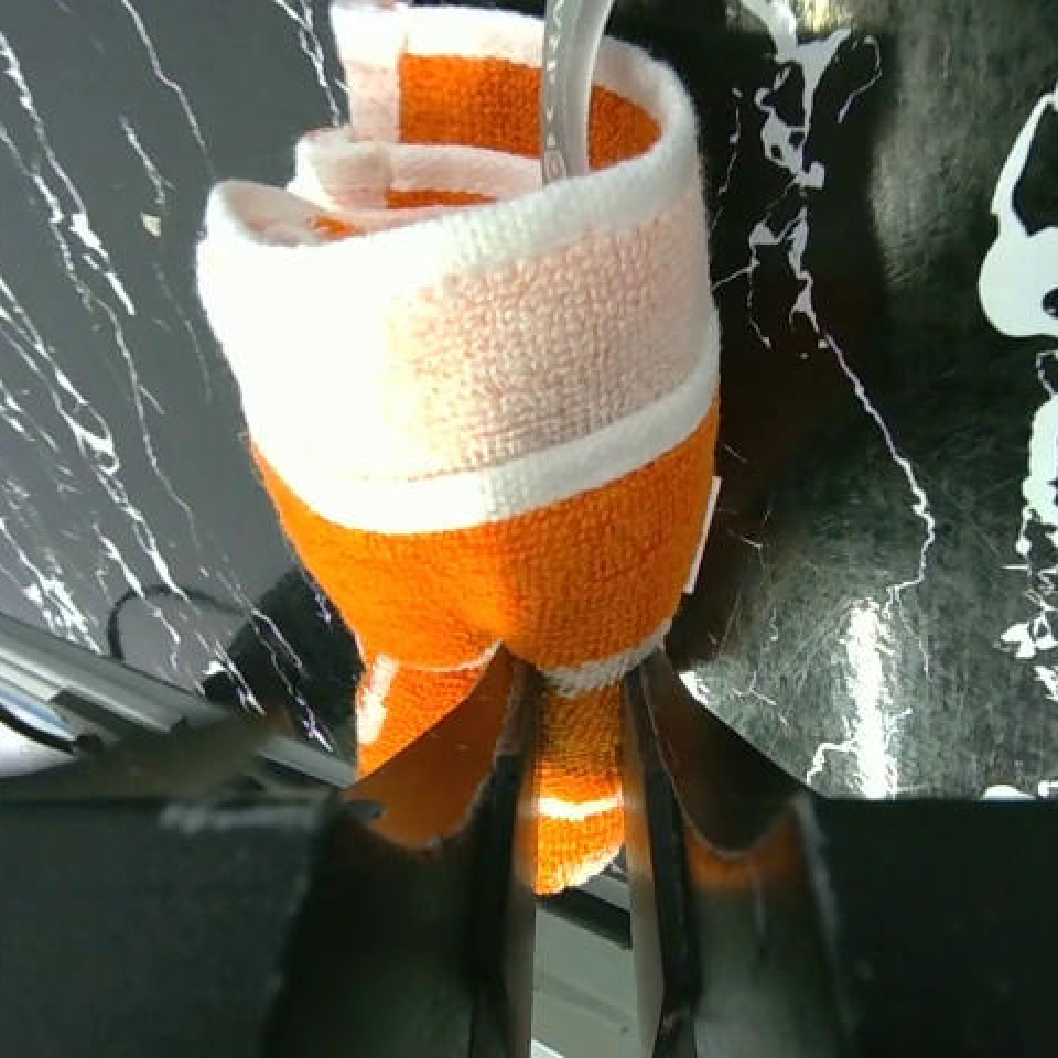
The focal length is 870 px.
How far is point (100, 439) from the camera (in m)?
0.281
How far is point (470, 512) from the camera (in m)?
0.101
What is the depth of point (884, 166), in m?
0.109
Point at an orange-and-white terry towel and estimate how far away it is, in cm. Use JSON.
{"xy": [468, 347], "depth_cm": 9.0}
